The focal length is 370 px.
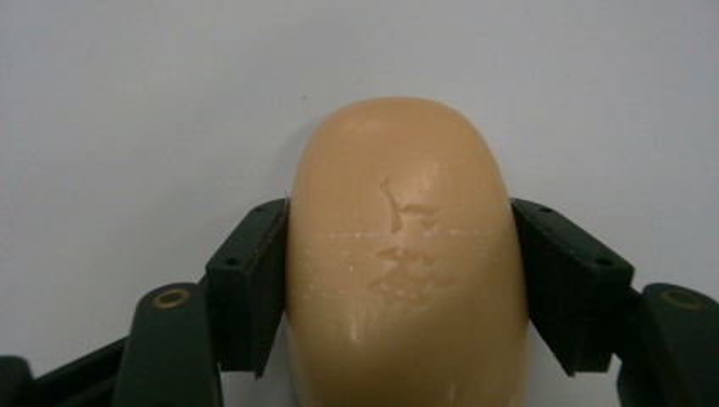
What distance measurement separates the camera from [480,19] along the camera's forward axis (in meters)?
0.140

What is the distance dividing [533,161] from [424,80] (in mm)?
46

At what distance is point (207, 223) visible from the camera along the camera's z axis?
0.112 m

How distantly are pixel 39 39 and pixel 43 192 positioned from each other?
0.206 ft

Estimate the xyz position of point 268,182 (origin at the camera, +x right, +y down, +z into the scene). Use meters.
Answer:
(-0.029, -0.007, 0.116)

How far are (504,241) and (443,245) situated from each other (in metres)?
0.015

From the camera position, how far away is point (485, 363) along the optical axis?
6.9 cm

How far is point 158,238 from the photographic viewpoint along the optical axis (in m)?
0.110

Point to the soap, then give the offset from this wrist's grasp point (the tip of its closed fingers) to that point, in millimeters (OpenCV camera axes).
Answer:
(407, 262), offset (0, 4, -42)

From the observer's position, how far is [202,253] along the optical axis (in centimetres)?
10.9

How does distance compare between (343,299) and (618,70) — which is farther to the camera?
(618,70)

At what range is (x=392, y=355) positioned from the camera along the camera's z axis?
6.6 centimetres

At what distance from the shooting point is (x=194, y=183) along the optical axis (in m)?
0.116

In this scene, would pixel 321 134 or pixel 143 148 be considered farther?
pixel 143 148

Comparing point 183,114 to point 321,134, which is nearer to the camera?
point 321,134

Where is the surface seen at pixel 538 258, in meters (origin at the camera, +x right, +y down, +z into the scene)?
(0.039, 0.012, 0.080)

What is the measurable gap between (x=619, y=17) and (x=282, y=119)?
0.134m

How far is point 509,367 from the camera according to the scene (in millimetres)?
71
